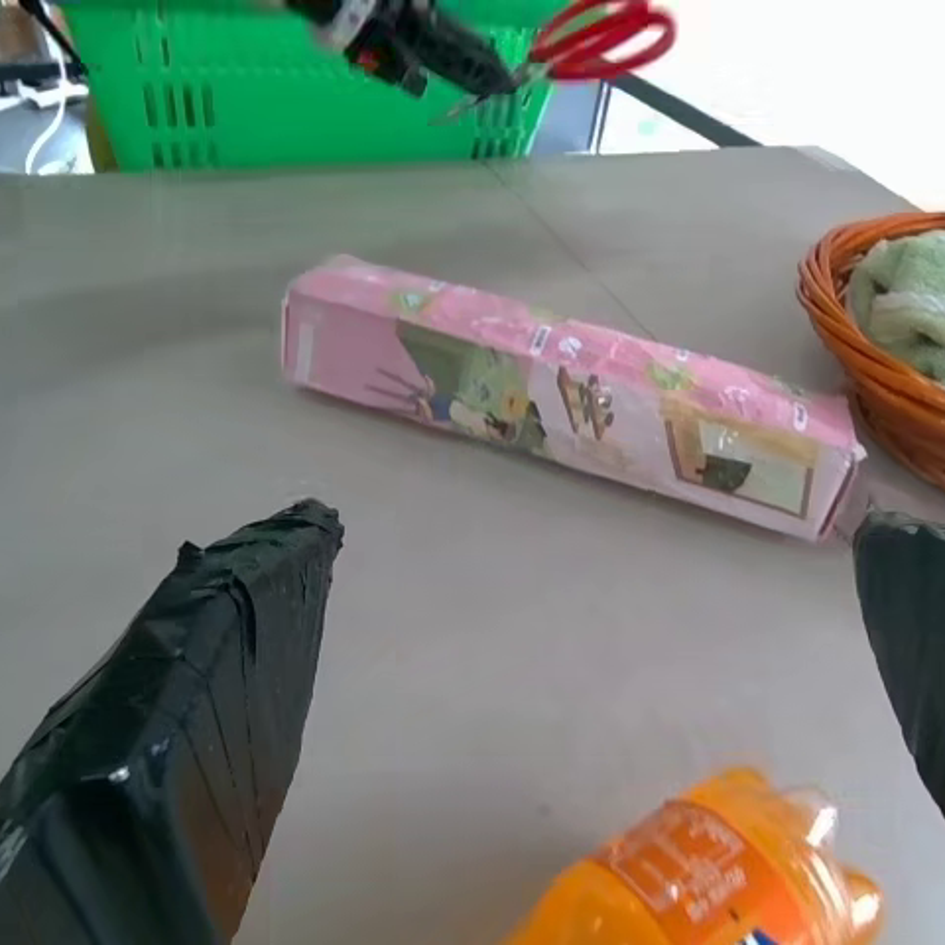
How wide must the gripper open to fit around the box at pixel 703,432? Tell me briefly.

A gripper closing on the box at pixel 703,432 needs an opening of about 0.063 m.

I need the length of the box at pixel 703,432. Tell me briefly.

The overall length of the box at pixel 703,432 works out to 0.264 m.

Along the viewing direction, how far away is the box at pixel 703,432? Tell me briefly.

The box at pixel 703,432 sits 0.333 m from the camera.

